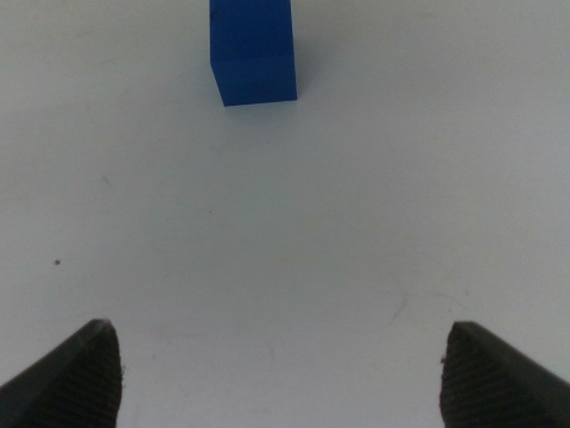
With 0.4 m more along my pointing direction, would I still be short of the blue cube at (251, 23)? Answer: no
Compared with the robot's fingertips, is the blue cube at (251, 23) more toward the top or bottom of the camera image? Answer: top
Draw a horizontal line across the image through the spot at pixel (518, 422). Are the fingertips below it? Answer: no
